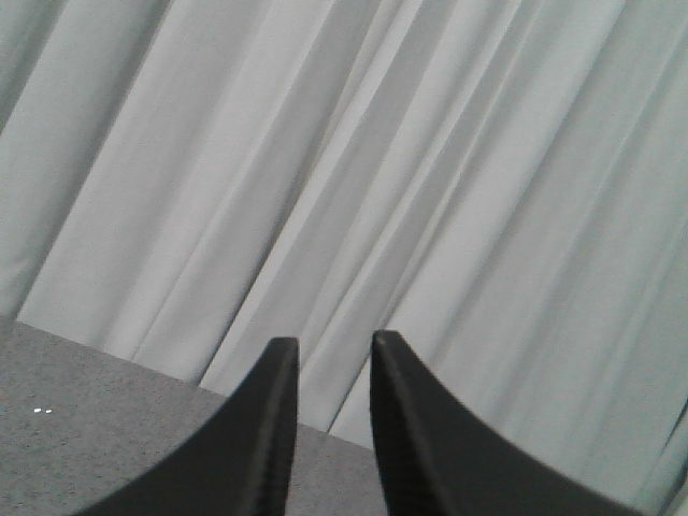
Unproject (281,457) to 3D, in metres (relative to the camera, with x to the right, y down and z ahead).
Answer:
(-0.007, 0.030, 0.072)

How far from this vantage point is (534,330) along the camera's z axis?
94.5cm

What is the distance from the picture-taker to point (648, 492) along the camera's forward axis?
1.048 m

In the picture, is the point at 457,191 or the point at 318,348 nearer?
the point at 318,348

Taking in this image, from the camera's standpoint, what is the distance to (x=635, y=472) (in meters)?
1.046

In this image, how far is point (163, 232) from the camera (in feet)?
2.552

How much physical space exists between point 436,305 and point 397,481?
83.0 cm

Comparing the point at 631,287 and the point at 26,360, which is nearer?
the point at 26,360

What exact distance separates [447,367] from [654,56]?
602 millimetres

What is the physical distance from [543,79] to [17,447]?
83.2 cm

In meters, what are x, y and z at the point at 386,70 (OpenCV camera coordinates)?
(0.079, -0.238, 0.767)

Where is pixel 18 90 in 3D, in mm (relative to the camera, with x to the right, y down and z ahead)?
(-399, -186, 687)

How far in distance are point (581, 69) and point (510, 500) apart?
2.924 ft

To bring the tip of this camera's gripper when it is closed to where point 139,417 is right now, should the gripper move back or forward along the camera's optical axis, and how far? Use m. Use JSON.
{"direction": "forward", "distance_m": 0.562}

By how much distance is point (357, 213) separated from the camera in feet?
2.742

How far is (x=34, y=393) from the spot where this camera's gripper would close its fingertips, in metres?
0.636

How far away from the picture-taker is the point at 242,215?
2.576 feet

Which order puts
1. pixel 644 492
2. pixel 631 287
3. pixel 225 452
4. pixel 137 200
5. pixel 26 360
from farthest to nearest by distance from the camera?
1. pixel 644 492
2. pixel 631 287
3. pixel 137 200
4. pixel 26 360
5. pixel 225 452

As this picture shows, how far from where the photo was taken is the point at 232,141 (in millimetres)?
755

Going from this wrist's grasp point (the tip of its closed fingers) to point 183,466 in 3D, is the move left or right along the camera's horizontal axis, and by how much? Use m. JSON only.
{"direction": "left", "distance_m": 0.019}

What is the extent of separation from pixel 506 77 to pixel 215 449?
2.732 feet

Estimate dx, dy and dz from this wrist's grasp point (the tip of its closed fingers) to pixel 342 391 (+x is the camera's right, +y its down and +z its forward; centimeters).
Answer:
(1.8, 22.6, 75.5)

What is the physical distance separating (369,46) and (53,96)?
1.423 ft

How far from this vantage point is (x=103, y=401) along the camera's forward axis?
0.681 meters

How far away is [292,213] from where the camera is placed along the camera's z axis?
782mm

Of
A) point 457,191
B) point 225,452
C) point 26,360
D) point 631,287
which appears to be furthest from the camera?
point 631,287

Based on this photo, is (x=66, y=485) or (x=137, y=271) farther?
(x=137, y=271)
